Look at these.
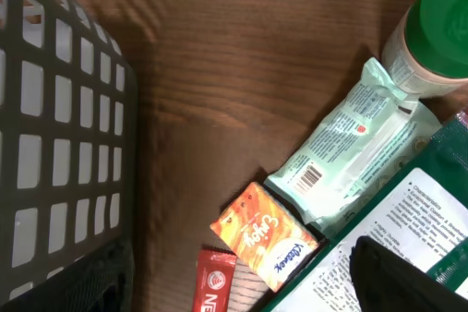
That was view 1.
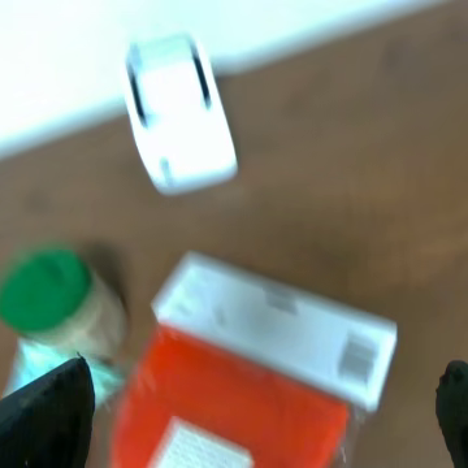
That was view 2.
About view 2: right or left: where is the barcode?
right

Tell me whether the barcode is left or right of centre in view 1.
right

